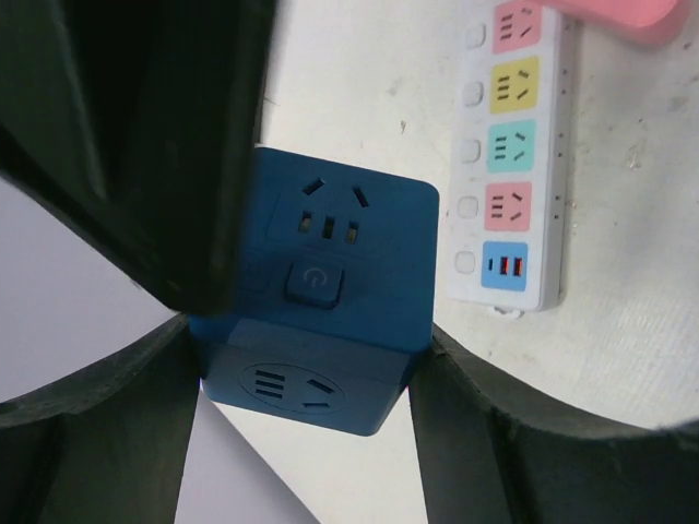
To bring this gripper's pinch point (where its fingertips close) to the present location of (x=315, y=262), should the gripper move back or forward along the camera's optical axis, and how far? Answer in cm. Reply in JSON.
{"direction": "back", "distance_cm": 3.2}

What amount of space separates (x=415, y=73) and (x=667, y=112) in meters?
0.203

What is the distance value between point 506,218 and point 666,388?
0.146 m

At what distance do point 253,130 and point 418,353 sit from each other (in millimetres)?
65

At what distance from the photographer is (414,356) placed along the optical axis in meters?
0.111

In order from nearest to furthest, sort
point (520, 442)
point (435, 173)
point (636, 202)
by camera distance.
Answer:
1. point (520, 442)
2. point (636, 202)
3. point (435, 173)

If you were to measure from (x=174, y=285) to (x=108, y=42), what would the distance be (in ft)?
0.146

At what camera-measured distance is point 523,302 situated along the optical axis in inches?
13.25

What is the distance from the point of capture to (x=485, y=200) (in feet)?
1.163

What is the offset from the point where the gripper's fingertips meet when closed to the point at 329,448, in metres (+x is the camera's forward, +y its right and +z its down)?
(0.382, -0.009, 0.192)

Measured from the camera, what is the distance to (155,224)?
0.078 m

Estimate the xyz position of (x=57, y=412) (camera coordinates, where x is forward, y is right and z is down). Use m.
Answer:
(0.067, -0.044, 0.022)

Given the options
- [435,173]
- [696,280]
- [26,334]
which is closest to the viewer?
[696,280]

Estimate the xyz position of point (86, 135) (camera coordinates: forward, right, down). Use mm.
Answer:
(66, -38, -18)

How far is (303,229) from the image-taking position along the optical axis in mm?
123

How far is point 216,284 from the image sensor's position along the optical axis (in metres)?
0.089

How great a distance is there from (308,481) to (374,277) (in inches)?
20.20

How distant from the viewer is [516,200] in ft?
1.110

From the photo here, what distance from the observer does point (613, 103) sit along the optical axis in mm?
321

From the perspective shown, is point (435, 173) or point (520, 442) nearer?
point (520, 442)

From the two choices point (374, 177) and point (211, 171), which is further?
point (374, 177)

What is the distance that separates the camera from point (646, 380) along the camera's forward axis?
31.4cm

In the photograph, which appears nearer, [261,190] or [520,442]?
[520,442]

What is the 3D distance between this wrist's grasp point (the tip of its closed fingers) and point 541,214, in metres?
0.234

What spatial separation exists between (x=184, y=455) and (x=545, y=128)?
0.301 metres

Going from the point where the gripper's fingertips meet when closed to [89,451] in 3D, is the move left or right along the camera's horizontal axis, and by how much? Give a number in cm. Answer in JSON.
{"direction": "left", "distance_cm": 2.7}

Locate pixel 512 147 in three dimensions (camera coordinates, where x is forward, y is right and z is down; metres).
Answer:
(0.338, 0.114, -0.080)
